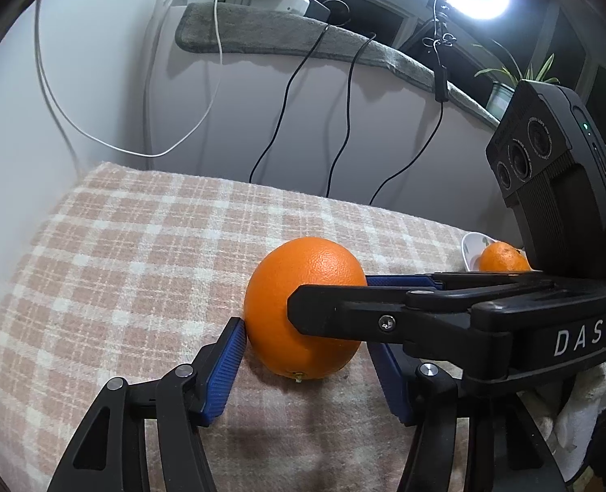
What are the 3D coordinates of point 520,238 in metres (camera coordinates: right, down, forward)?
(0.804, -0.039, 0.664)

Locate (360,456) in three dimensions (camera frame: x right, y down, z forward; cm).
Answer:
(3.2, 11.7, 10.0)

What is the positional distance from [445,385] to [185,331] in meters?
0.131

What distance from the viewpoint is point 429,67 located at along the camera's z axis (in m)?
0.316

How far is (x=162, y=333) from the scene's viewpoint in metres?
0.121

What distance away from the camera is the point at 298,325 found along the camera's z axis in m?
0.092

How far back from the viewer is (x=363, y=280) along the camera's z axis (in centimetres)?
11.5

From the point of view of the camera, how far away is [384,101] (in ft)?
1.158

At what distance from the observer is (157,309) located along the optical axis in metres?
0.130

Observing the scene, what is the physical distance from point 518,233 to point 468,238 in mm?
694

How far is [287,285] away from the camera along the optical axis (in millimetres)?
105

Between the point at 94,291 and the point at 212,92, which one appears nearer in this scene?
the point at 94,291

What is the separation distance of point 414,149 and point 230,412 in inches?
19.29

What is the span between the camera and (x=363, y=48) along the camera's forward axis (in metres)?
0.276

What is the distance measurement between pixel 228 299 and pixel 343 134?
355 millimetres

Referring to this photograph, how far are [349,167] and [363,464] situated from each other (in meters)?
0.446

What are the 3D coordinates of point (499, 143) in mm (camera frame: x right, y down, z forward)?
(114, -62, 103)

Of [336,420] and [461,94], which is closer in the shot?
[336,420]

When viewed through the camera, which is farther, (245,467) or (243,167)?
(243,167)

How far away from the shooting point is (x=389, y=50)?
280 mm

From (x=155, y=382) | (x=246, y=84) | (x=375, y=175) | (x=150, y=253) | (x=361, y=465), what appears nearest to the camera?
(x=155, y=382)

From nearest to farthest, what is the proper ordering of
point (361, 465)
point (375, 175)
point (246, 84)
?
1. point (361, 465)
2. point (246, 84)
3. point (375, 175)

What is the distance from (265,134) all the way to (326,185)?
15.5 cm
